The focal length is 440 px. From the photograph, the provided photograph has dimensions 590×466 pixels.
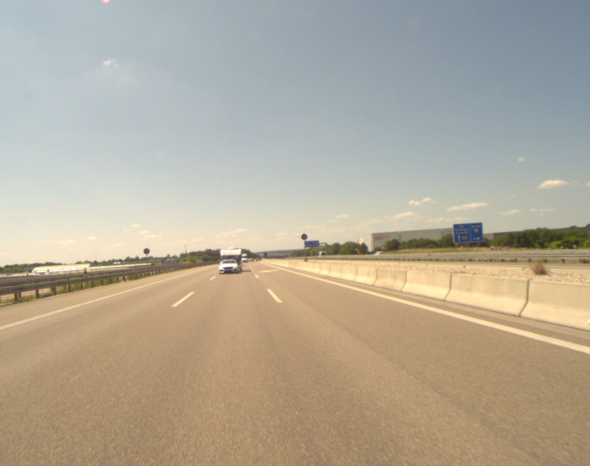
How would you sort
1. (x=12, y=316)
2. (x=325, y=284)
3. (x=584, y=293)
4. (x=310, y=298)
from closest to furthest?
(x=584, y=293) → (x=12, y=316) → (x=310, y=298) → (x=325, y=284)

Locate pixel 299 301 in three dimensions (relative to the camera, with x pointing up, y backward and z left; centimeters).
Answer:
(-244, -1553, -3)

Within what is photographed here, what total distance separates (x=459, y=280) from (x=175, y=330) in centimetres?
812

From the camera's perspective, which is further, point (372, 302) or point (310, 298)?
point (310, 298)

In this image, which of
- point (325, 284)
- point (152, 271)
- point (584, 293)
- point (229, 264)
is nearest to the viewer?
point (584, 293)

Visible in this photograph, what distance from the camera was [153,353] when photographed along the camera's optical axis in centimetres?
734

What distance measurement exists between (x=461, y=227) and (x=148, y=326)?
76901 millimetres

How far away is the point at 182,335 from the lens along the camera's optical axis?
29.7 ft

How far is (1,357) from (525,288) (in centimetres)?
1072

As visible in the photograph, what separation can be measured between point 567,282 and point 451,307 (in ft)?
8.95

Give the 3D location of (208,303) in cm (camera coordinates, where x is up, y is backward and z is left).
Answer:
(-256, -1544, 326)

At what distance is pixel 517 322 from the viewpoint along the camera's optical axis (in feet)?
32.9

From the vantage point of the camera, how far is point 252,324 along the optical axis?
34.2ft

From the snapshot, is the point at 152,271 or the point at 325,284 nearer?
the point at 325,284

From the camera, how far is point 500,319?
10637 mm

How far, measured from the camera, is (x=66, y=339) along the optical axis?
8.82 metres

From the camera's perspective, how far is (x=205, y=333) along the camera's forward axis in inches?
363

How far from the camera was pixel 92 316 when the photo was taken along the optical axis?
12.5 metres

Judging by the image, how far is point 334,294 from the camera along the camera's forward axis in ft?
57.2

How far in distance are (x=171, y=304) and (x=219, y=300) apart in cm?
205

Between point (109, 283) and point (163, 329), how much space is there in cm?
2296

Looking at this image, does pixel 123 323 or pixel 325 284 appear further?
pixel 325 284

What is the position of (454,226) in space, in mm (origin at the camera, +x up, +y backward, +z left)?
(864, -79941, -26508)
